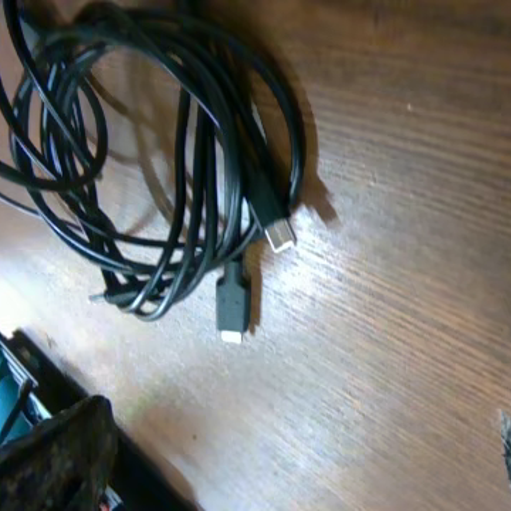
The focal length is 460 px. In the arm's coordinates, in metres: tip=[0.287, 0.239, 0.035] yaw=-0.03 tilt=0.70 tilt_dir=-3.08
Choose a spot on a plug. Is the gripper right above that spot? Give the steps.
Plug: at (232, 286)
Spot straight below the gripper: (422, 323)
Error right in the picture ≈ -0.075 m
Error up in the picture ≈ -0.016 m, after correcting for the viewing angle (in raw pixels, the point is above the landing spot)
Picture right, in the arm's axes = (cos(yaw), sin(yaw)) = (cos(-0.03), sin(-0.03)) = (1.000, -0.030)
Picture up, in the arm's axes = (-sin(yaw), cos(yaw)) = (0.030, 1.000)
Move = error right × picture right + error up × picture up = -0.075 × (1.000, -0.030) + (-0.016) × (0.030, 1.000) = (-0.075, -0.014) m
New position = tip + move = (0.287, 0.239) + (-0.075, -0.014) = (0.212, 0.225) m
Distance to move = √((-0.075)² + (-0.014)²) = 0.076 m
Lined up (within 0.02 m)? 0.076 ≥ 0.02, so no
